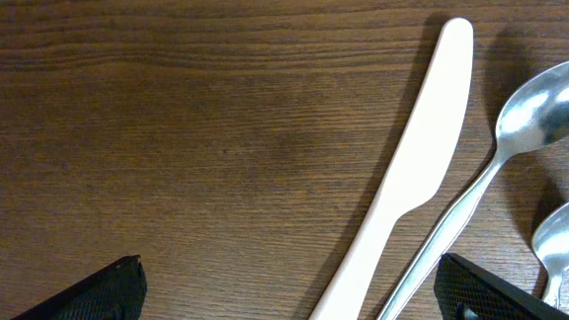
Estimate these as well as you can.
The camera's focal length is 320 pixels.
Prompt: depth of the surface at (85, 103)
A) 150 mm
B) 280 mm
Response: A)

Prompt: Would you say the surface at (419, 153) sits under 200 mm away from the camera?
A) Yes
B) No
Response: A)

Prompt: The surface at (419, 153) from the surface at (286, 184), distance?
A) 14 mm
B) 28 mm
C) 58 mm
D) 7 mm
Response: C)

